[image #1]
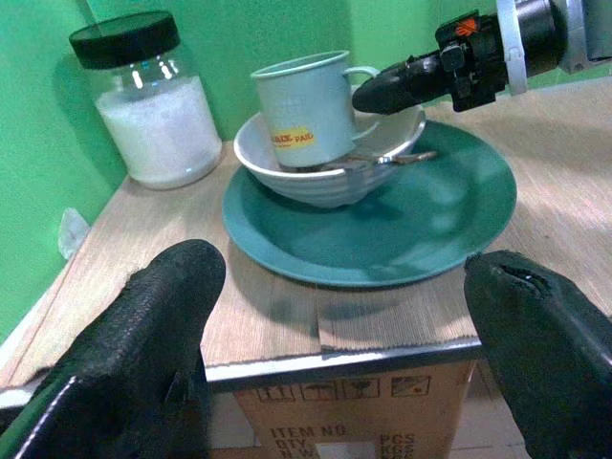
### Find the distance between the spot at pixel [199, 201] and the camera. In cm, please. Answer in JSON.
{"result_cm": 39.3}

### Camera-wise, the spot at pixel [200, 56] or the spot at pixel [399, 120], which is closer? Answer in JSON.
{"result": "spot at pixel [399, 120]"}

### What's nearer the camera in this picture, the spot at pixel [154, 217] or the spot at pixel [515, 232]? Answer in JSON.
{"result": "spot at pixel [515, 232]"}

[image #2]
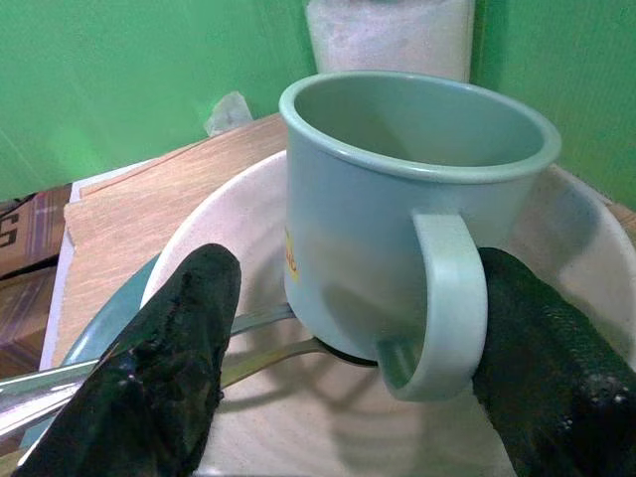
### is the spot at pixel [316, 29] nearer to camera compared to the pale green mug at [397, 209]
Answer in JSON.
{"result": false}

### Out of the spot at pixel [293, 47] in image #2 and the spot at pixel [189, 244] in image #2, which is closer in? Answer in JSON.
{"result": "spot at pixel [189, 244] in image #2"}

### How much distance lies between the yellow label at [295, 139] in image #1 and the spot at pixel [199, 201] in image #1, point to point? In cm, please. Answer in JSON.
{"result_cm": 12.9}

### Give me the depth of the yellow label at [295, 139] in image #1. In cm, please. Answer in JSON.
{"result_cm": 32.4}

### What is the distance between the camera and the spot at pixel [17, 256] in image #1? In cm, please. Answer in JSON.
{"result_cm": 31.1}

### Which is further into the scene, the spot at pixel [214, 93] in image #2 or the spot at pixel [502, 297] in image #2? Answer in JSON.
{"result": "spot at pixel [214, 93] in image #2"}

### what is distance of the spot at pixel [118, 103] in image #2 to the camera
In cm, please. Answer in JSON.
{"result_cm": 32.8}

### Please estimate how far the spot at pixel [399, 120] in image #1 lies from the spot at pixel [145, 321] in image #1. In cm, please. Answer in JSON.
{"result_cm": 30.9}

